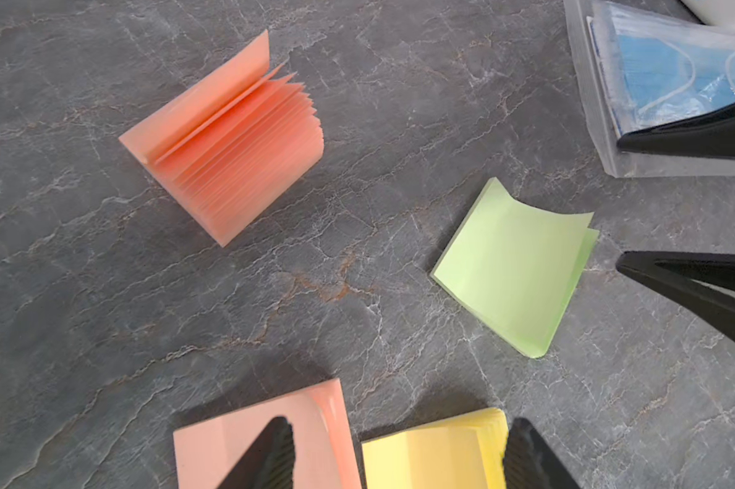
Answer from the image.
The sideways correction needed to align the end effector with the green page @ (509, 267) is 72 mm right.
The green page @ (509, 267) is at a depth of 257 mm.
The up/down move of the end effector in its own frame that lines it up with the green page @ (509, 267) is 60 mm down.
